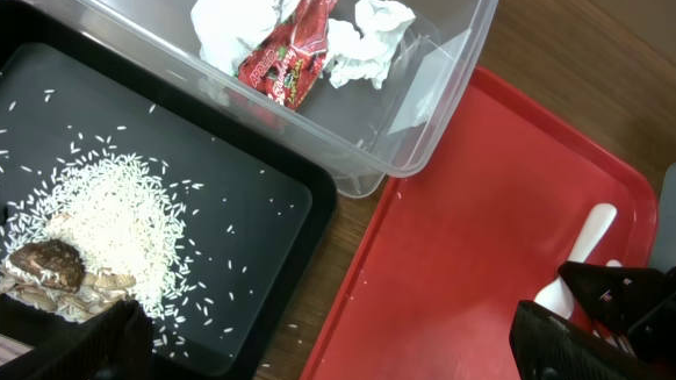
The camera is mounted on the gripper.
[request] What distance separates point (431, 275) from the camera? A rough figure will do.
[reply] 13 in
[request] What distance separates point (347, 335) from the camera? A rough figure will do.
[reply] 12 in
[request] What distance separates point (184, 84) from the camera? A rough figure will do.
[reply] 10 in
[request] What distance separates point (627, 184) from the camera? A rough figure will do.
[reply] 16 in
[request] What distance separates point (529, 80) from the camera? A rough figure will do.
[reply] 16 in
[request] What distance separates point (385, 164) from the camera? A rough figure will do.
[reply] 9 in
